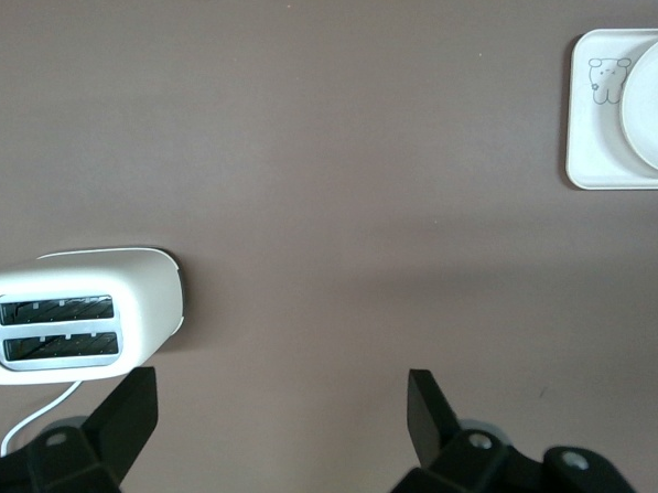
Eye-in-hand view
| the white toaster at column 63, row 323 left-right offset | left: 268 millimetres |
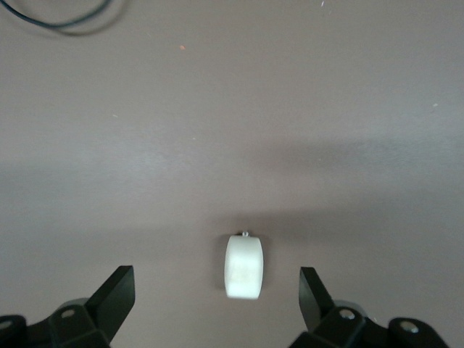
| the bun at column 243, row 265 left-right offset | right: 20 millimetres |
